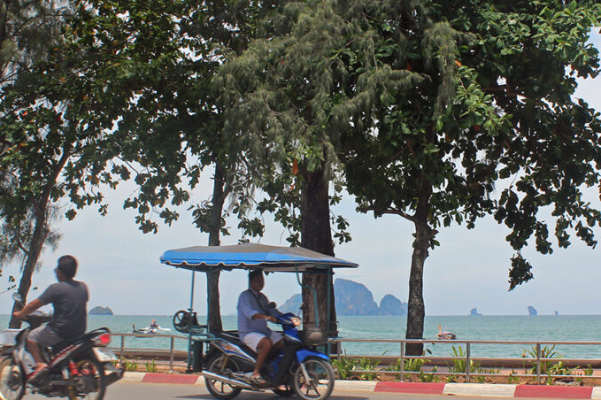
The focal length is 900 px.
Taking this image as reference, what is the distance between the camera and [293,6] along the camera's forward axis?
62.6 ft

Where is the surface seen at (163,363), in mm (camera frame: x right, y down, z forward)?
(-3029, 3604, 20033)

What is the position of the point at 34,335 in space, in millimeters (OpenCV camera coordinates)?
(-3189, 1630, 10916)

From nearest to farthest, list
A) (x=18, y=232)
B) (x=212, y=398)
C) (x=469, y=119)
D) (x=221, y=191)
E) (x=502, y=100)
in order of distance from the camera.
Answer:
(x=212, y=398) < (x=469, y=119) < (x=502, y=100) < (x=221, y=191) < (x=18, y=232)

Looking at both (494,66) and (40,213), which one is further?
(40,213)

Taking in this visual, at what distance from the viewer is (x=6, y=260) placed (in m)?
33.1

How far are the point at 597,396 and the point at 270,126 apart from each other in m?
8.00

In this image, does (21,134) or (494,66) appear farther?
(21,134)

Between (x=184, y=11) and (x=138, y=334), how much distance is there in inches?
349

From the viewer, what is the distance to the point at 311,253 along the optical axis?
14.6m

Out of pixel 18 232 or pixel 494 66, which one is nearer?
pixel 494 66

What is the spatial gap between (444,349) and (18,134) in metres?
38.2

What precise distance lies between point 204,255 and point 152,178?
371 inches

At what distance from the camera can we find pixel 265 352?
12.4 metres

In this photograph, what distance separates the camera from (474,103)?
17065 mm

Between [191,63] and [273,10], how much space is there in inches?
109

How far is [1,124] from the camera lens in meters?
23.9

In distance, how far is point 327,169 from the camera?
18.0 meters

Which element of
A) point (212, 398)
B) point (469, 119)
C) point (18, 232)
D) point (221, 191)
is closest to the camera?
point (212, 398)

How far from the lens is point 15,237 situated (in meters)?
31.2

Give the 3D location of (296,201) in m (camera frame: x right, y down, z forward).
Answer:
(-0.10, 0.03, 25.20)

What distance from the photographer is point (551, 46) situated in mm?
17412

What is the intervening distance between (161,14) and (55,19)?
419cm
